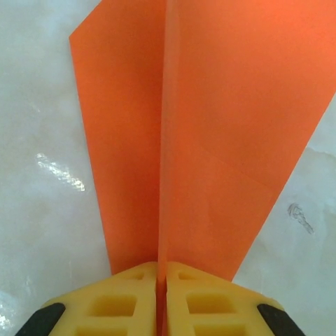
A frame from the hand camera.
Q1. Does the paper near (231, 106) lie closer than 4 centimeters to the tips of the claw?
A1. No

